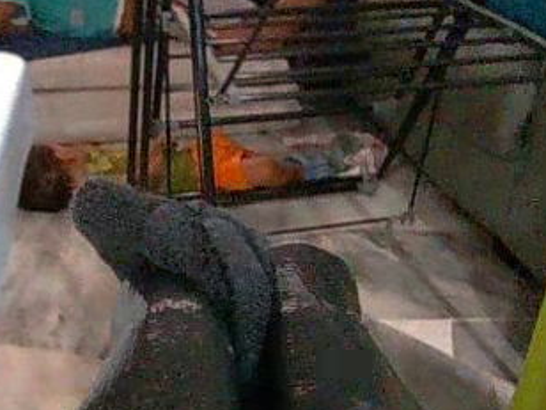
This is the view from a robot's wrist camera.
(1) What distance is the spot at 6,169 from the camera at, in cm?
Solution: 31.9
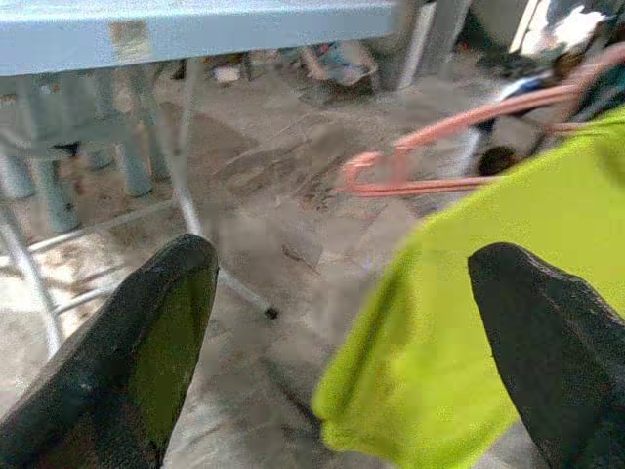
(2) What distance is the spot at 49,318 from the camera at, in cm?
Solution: 77.5
